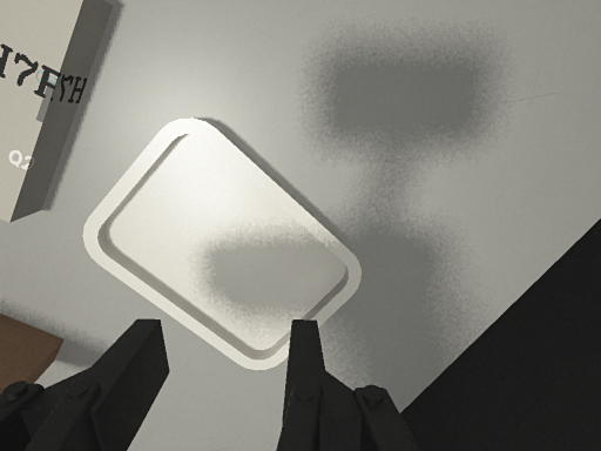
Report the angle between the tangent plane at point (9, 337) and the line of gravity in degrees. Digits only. 0
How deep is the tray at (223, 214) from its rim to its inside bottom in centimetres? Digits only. 0.9
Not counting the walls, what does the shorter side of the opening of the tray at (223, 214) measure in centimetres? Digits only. 7.7
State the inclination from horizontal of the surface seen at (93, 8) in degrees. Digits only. 90
